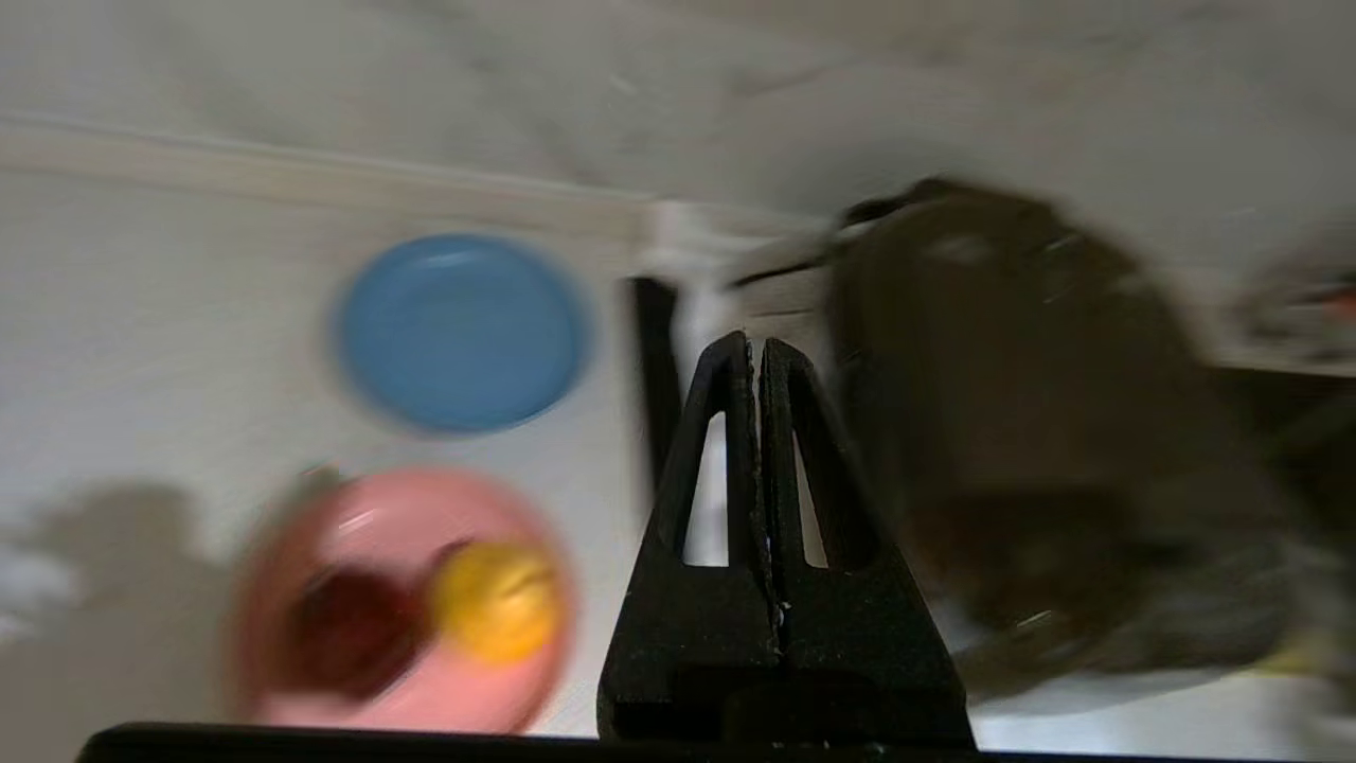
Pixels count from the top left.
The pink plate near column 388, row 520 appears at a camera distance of 45.7 cm.
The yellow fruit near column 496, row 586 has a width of 8.2 cm.
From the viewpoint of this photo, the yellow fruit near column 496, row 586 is 40.9 cm away.
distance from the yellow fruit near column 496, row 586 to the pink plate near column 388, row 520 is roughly 10.2 cm
